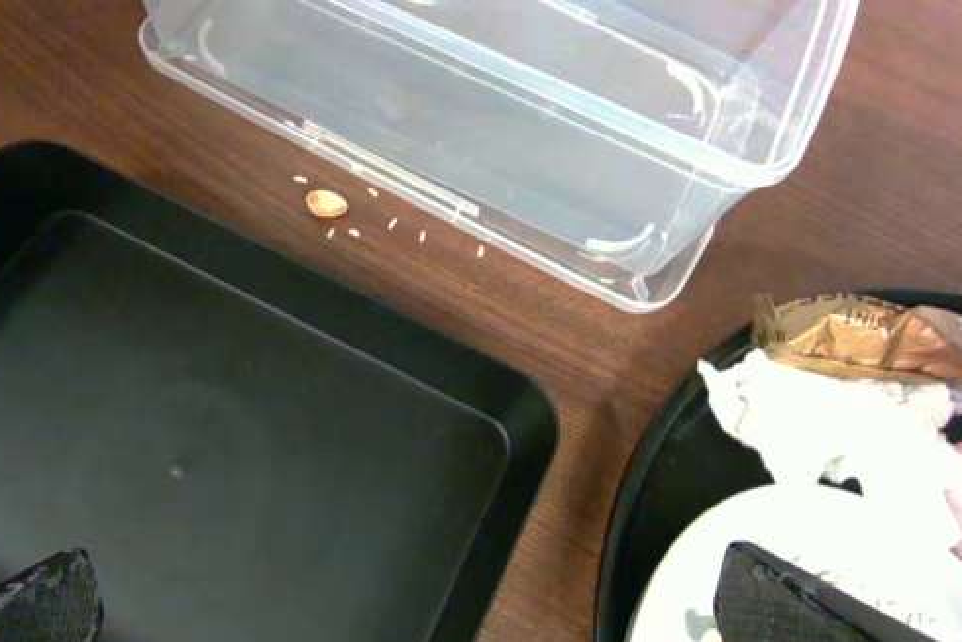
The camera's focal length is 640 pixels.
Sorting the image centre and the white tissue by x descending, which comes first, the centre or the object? The object
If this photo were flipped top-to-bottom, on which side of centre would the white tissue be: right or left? Right
